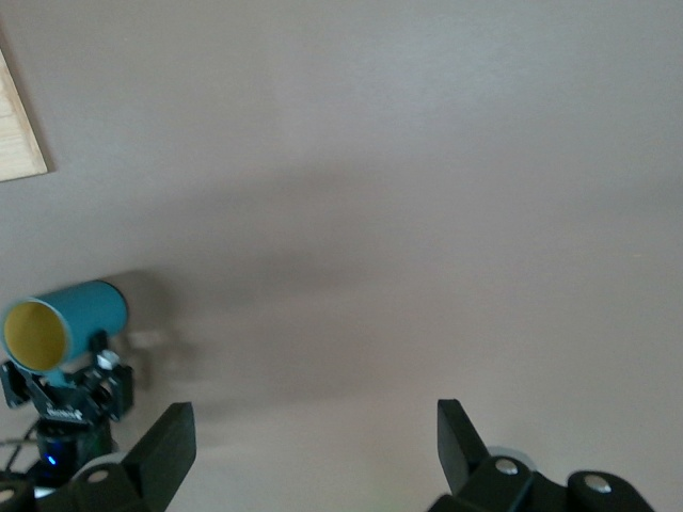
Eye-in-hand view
> side-to-side offset of the cup at pixel <66, 320> from fingertips
In m, please.
Just about 0.267 metres to the left.
> How far does the hand have to reach forward to get level with the cup at pixel <66, 320>? In m, please.
Approximately 0.249 metres.
